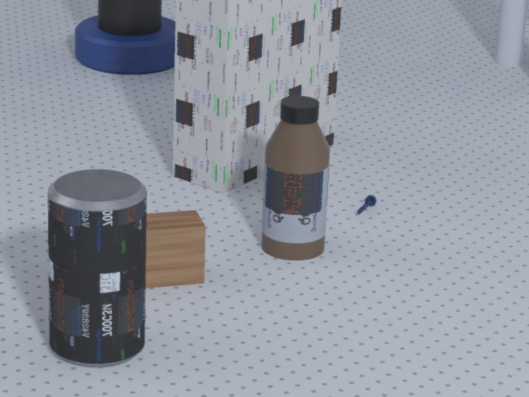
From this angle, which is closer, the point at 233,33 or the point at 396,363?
the point at 396,363

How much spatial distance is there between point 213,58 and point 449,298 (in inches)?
11.65

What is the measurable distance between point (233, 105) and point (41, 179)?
18.0 centimetres

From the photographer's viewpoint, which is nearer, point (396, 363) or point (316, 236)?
point (396, 363)

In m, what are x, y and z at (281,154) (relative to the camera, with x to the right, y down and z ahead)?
(0.013, -0.034, 1.299)

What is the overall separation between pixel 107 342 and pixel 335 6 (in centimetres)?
48.3

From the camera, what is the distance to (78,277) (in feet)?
3.693

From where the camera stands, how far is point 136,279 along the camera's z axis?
1.141 meters

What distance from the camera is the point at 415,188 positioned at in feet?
4.850

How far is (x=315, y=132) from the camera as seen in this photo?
130.2 cm

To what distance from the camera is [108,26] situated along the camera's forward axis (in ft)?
5.714

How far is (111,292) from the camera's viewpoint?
1130 mm

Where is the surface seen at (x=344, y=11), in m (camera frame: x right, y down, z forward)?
(0.093, -0.217, 1.976)

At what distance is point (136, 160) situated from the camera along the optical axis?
1513mm

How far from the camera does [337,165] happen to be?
1.520 m

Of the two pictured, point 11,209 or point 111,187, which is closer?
point 111,187

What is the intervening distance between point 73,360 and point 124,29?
65.0 centimetres
